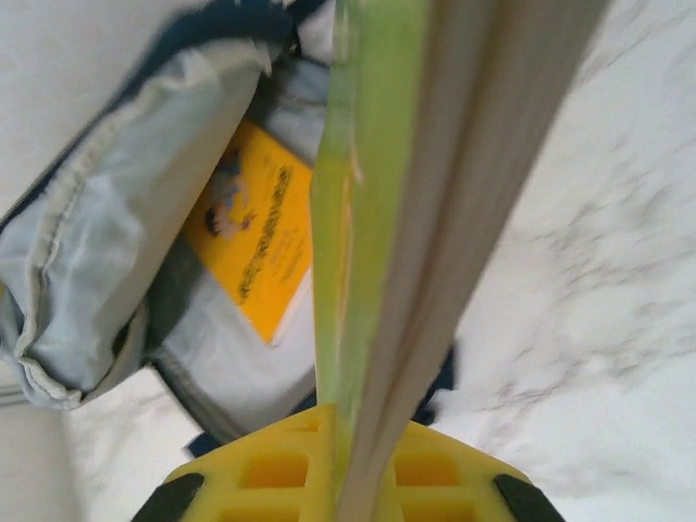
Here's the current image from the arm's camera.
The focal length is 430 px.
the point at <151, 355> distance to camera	17.3 in
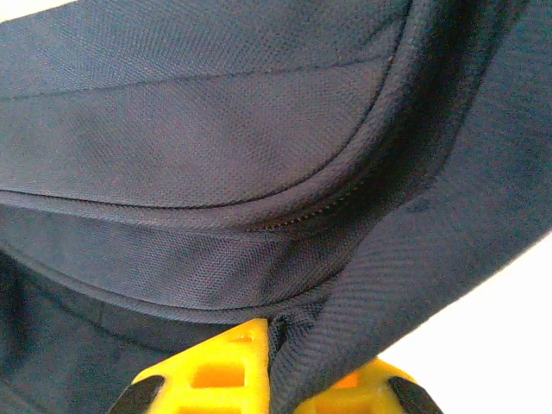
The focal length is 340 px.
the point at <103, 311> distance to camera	6.6 in
